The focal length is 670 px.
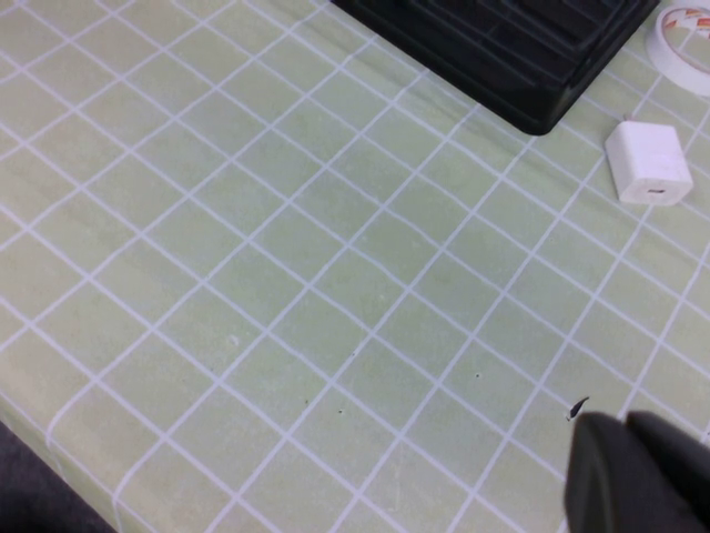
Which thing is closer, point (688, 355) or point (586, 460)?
point (586, 460)

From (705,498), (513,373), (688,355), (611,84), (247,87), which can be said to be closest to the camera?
(705,498)

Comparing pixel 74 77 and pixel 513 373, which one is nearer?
pixel 513 373

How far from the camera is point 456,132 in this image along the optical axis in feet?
1.614

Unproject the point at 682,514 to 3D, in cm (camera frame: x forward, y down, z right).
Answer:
(8.4, 2.9, 4.1)

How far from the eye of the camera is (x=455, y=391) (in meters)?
0.394

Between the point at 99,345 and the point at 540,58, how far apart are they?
36.3cm

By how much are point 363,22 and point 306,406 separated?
1.034 ft

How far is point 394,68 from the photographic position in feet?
1.683

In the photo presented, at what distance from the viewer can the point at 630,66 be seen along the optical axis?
56.5 cm

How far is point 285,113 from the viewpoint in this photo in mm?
472

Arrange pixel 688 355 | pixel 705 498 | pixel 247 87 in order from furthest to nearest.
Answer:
pixel 247 87, pixel 688 355, pixel 705 498

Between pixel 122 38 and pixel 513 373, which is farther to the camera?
pixel 122 38

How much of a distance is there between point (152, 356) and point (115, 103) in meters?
0.183

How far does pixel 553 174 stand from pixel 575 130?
5.2 centimetres

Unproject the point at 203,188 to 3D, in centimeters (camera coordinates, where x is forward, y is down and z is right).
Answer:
(43.0, -6.0, -9.5)

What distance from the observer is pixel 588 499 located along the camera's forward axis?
4.22 inches

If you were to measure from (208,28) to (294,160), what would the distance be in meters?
0.130

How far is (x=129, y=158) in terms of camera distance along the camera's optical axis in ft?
1.414

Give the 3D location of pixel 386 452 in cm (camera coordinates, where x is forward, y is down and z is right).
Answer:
(37.0, 9.4, 1.9)

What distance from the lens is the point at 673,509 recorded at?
3.35 inches

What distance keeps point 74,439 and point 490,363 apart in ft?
0.772

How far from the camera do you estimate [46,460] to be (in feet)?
1.166
